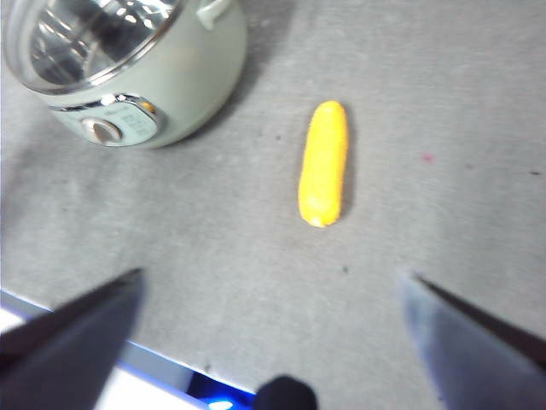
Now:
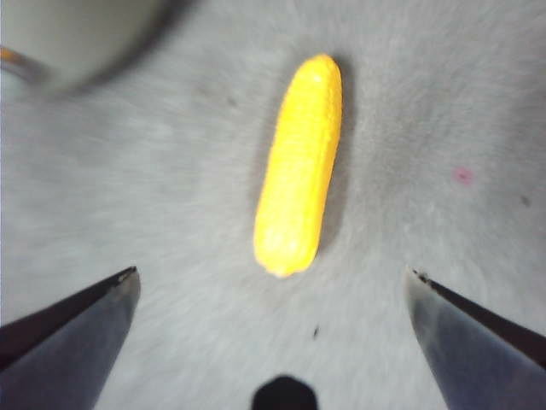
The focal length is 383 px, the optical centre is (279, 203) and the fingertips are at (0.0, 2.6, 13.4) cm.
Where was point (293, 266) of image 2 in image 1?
[326, 218]
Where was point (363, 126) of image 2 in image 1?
[361, 139]
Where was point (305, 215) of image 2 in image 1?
[331, 182]
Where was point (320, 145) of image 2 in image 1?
[335, 143]
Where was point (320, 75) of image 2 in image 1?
[331, 108]
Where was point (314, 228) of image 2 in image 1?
[336, 191]
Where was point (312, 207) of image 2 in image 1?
[333, 179]
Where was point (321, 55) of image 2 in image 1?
[330, 100]
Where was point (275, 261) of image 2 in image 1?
[313, 213]
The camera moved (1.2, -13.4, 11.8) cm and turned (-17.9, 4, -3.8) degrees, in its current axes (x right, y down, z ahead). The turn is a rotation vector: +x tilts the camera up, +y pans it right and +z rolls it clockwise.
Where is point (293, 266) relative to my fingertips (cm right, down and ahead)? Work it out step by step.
Match in image 1: (326, 218)
Lens distortion: small
Without the rotation = (326, 218) rotated by (17.9, -4, 3.8) degrees = (303, 98)
Shift in y = 98 − 266 = -168 px
Pixels from centre = 98 − 203 = -105 px
Depth = (focal length × move down − pixels from centre × move ahead) / shift = (383 × (-13.4) − (-105) × 11.8) / (-168) = (-5132.2 − (-1239)) / (-168) = -3893.2 / (-168) = 23.2 cm
Right of the camera = (x − centre x) × depth / focal length = (293 − 279) × 23.2 / 383 = 0.8 cm
Down from the camera = (y − centre y) × depth / focal length = (266 − 203) × 23.2 / 383 = 3.8 cm
Offset = (right, down, depth) − fingertips = (0.8, 3.8, 23.2) − (0.0, 2.6, 13.4) = (0.8, 1.2, 9.8) cm
Between the fingers? no
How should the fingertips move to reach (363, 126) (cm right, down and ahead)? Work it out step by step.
Match in image 1: (361, 139)
Lens distortion: small
Without the rotation = (361, 139) rotated by (17.9, -4, 3.8) degrees = (349, 12)
Shift in y = 12 − 126 = -114 px
Pixels from centre = 12 − 203 = -191 px
Depth = (focal length × move down − pixels from centre × move ahead) / shift = (383 × (-13.4) − (-191) × 11.8) / (-114) = (-5132.2 − (-2253.8)) / (-114) = -2878.4 / (-114) = 25.2 cm
Right of the camera = (x − centre x) × depth / focal length = (363 − 279) × 25.2 / 383 = 5.5 cm
Down from the camera = (y − centre y) × depth / focal length = (126 − 203) × 25.2 / 383 = -5.1 cm
Offset = (right, down, depth) − fingertips = (5.5, -5.1, 25.2) − (0.0, 2.6, 13.4) = (5.5, -7.7, 11.8) cm
Between the fingers? no
